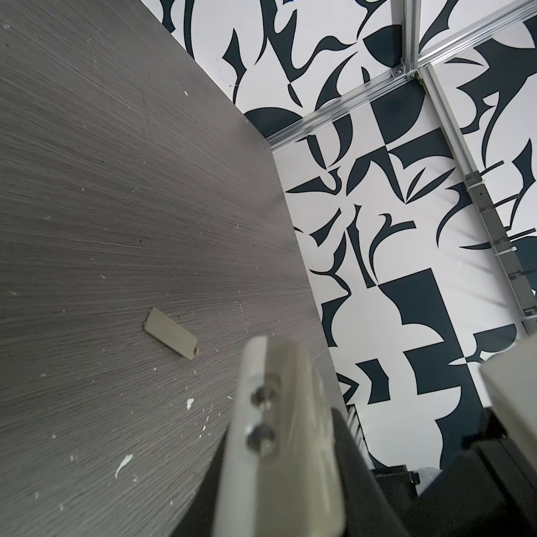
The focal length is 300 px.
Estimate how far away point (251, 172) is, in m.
0.647
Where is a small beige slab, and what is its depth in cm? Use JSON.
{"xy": [159, 325], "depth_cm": 27.1}
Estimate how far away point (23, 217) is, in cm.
19.9
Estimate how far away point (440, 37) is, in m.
0.740
